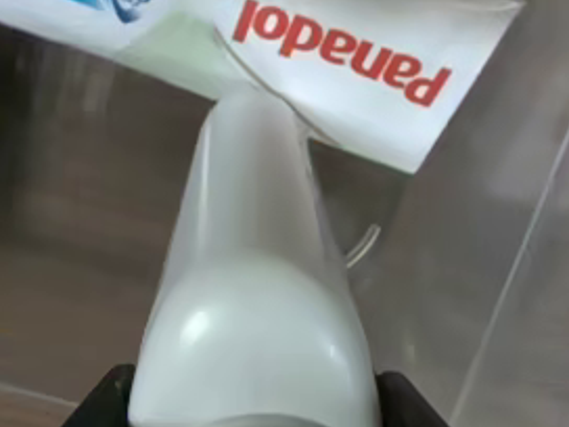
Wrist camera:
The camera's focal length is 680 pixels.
Seen from the camera, pixel column 231, row 32 lies at a depth of 144 mm.
For pixel column 195, row 384 versus pixel column 19, row 260, closer to the camera is pixel column 195, row 384.
Pixel column 32, row 183 is at a depth of 192 mm.
Of pixel column 55, row 61 and pixel column 222, row 400, the shallower in depth is pixel column 222, row 400.
